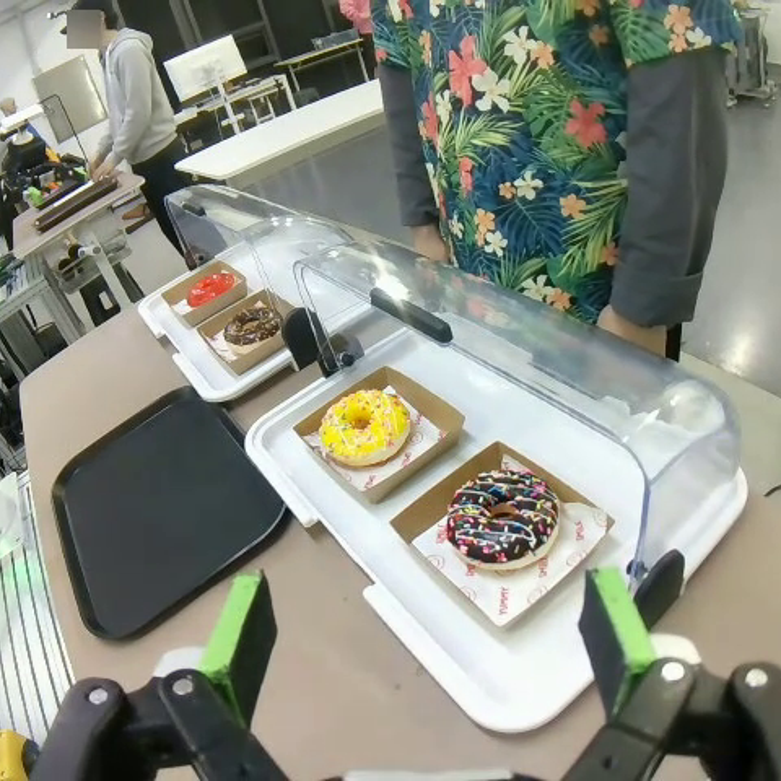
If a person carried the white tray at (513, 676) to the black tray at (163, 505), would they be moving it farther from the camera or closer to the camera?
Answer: farther
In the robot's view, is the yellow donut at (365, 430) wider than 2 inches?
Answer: yes
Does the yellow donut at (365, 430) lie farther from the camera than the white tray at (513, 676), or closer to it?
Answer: farther
